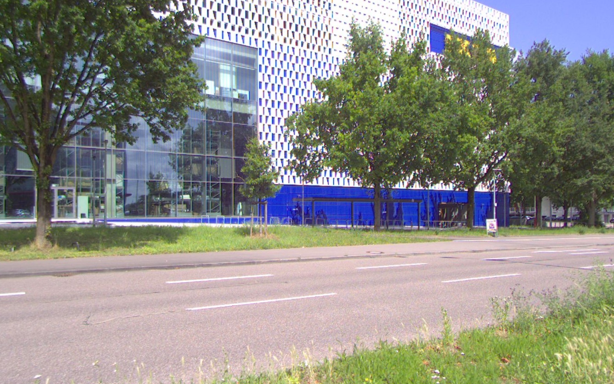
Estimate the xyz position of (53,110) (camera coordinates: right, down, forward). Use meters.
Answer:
(-12.24, -3.79, 20.91)

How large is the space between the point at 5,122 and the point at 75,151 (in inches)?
691

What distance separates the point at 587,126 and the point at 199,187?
37.7 m

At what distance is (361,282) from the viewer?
975 cm

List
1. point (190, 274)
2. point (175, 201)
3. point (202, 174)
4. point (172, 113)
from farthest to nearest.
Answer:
point (202, 174)
point (175, 201)
point (172, 113)
point (190, 274)

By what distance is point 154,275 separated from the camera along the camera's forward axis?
1107 centimetres

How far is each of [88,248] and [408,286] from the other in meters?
12.8

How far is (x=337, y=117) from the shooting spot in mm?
35078

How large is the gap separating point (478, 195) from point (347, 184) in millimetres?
24072

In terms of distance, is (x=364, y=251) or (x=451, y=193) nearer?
(x=364, y=251)

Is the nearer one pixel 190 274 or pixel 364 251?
pixel 190 274

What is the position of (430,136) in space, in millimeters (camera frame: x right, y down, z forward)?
(7901, -3401, 30444)

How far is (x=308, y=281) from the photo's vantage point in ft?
32.7

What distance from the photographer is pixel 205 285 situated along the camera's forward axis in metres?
9.22

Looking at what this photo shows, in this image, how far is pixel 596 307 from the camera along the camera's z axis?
569cm

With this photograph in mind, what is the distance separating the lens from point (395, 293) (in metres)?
8.32

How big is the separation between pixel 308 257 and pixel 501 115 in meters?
30.3

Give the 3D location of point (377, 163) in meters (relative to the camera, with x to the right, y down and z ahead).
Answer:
(4.82, -1.91, 32.31)

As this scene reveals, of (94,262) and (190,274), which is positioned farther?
(94,262)

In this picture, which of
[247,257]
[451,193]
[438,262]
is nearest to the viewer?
[438,262]

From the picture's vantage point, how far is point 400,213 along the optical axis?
54251 millimetres

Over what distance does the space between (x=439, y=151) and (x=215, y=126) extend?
25.8 m

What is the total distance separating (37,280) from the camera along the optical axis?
9.99 meters
